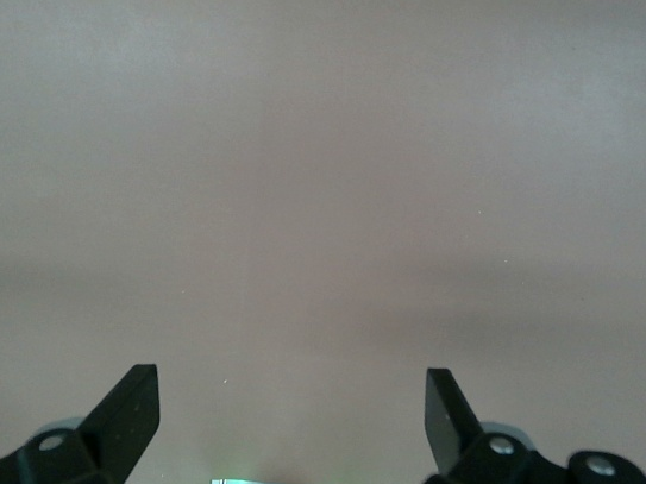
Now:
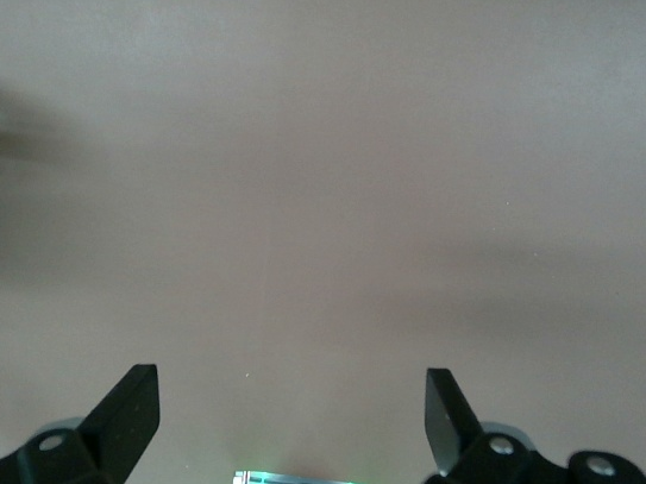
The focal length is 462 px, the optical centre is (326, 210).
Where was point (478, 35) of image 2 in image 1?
[452, 51]
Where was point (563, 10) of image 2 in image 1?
[530, 30]
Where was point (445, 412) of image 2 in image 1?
on the gripper
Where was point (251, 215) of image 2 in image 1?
[232, 222]
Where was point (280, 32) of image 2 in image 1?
[263, 44]
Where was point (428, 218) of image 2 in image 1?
[404, 225]
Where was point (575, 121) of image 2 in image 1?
[542, 135]
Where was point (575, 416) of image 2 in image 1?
[544, 419]
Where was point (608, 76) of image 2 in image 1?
[572, 93]
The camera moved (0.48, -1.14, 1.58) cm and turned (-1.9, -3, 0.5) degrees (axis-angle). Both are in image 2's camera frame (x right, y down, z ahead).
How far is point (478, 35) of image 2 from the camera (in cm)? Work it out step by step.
In image 1: (452, 51)
Lens distortion: small
With the camera's turn undone = (452, 51) rotated by (1.9, 3, -0.5) degrees = (479, 30)
Disparity in y = 30 - 35 = -5 px, too small to triangulate
Depth by eye ≈ 55.2 cm
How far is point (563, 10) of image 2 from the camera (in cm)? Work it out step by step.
In image 1: (530, 30)
Lens distortion: small
With the camera's turn undone = (530, 30) rotated by (1.9, 3, -0.5) degrees = (561, 5)
Disparity in y = 5 - 10 = -5 px, too small to triangulate
Depth by eye ≈ 54.4 cm
